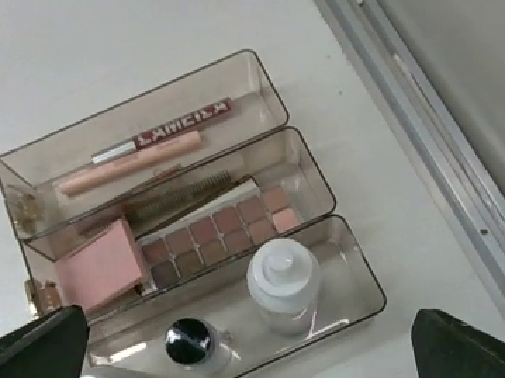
How much does the wrist need to advance for the fingertips to be even with the makeup at (215, 233)? Answer: ~21.1 cm
need to line the fingers up with the makeup at (215, 233), which way, left or right? Answer: Left
